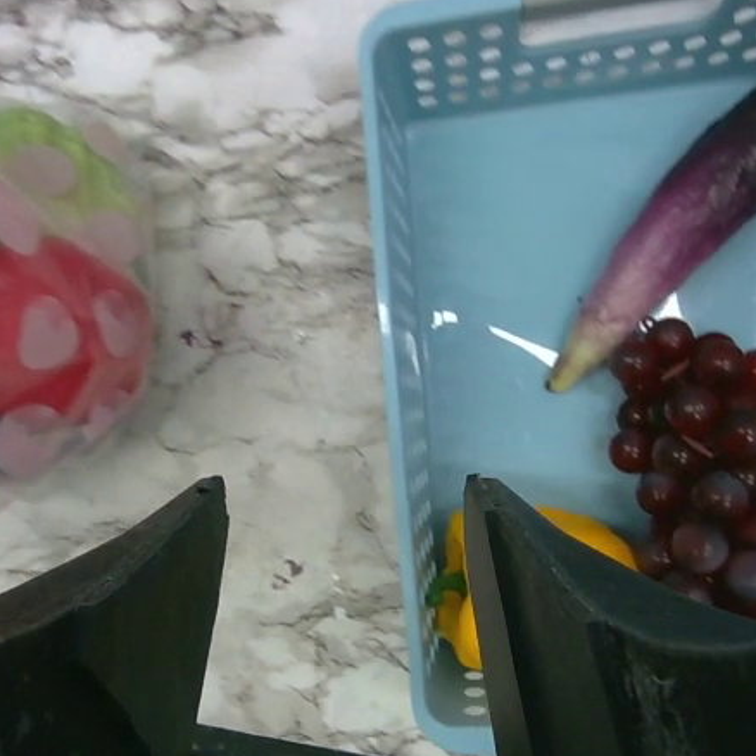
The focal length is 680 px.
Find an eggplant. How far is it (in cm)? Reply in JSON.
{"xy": [736, 170], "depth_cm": 28.2}
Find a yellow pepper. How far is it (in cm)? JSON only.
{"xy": [447, 594], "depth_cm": 28.6}
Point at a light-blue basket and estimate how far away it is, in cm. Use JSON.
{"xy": [516, 154], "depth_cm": 33.6}
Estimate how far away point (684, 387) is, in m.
0.278
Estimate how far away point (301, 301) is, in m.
0.357
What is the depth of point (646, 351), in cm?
28.8
